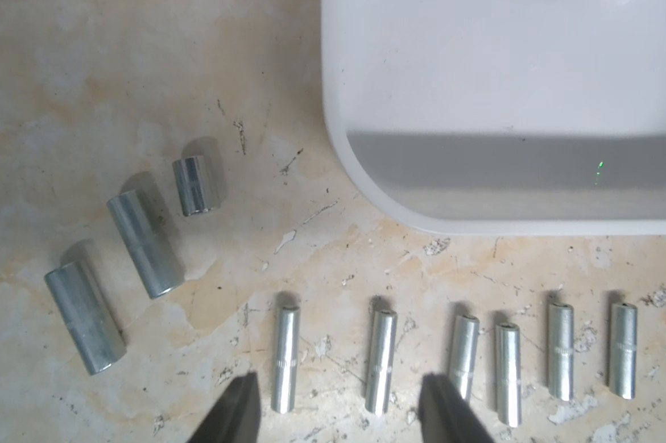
### What about the small metal socket at <381, 352>, within 7.2cm of the jaw tips?
1) No
2) Yes
1) No

